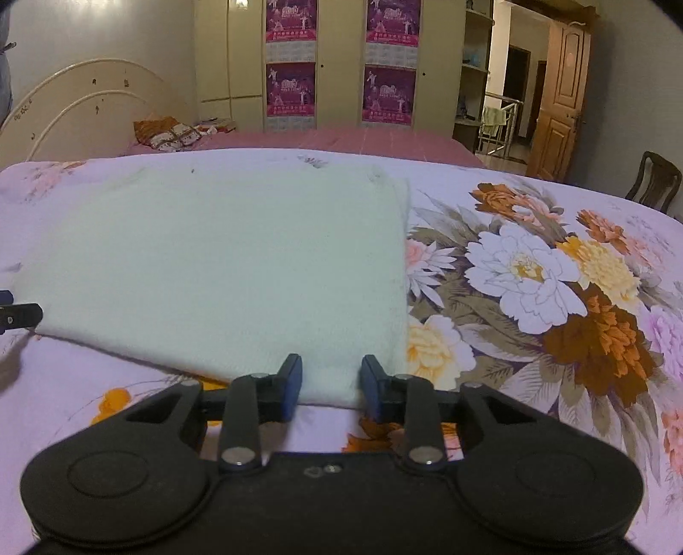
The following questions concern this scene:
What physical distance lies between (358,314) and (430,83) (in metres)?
2.513

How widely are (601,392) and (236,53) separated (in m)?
2.748

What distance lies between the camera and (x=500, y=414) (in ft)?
0.248

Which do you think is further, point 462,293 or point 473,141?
point 473,141

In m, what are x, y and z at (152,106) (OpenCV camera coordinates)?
(-1.166, -1.188, 1.524)

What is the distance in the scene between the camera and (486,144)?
11.466 ft

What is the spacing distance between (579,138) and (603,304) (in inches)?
108.77

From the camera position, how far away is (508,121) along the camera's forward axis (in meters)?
3.532

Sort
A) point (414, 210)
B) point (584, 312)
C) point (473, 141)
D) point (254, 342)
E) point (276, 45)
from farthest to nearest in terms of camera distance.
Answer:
point (473, 141) > point (276, 45) > point (414, 210) > point (584, 312) > point (254, 342)

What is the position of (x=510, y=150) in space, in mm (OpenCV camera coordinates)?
(2632, -2154, 3955)

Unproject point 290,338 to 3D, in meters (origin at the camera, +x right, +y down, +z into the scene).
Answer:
(-0.023, 0.022, 0.157)

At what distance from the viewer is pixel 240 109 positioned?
2194 millimetres

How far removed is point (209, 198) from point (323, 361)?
0.195m

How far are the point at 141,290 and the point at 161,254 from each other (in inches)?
1.52

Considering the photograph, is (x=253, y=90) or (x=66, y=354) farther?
(x=253, y=90)

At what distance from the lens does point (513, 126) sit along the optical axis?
3667mm

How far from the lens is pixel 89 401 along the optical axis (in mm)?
137

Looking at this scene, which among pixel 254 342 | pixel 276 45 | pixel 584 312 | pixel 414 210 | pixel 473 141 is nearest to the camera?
pixel 254 342

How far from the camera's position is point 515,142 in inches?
161.77

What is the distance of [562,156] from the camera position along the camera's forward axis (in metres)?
2.084

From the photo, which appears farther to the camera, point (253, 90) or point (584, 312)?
point (253, 90)

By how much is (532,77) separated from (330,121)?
452.9 cm

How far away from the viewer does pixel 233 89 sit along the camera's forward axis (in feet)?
6.797
